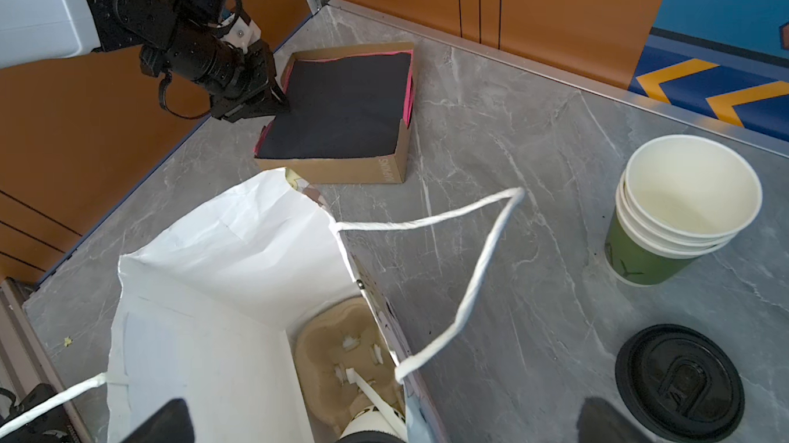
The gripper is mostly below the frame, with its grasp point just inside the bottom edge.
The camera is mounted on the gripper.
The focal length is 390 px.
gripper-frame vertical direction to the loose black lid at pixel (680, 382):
Down
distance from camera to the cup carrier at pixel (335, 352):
42.3 cm
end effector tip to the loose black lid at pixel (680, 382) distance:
35.7 cm
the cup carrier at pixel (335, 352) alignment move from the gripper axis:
Left 5.7 cm / down 24.1 cm
